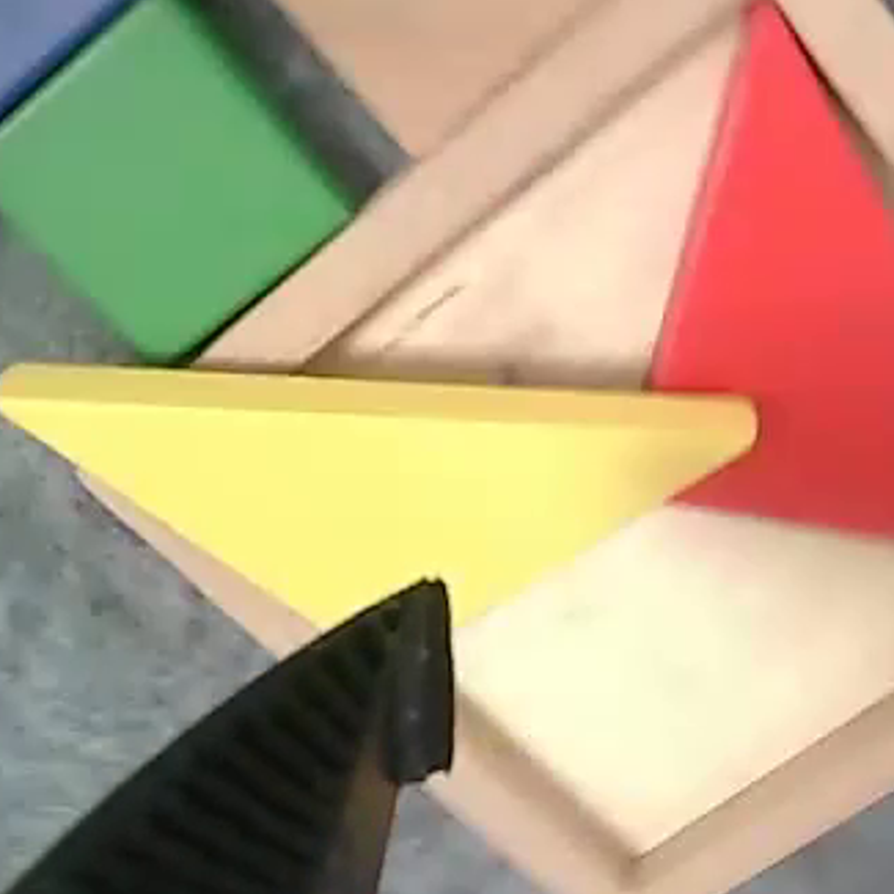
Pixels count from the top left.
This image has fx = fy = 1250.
Q1. Does moving the green square rightward, as the camera sees it, eat into the gap between it and the red triangle near (834, 320)? Return JSON.
A1. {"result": "yes"}

Q2. If one person said the green square is left of the red triangle near (834, 320) and another said the red triangle near (834, 320) is left of the green square, which claim would be wrong, the first claim or the second claim? Return JSON.
A2. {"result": "the second claim"}

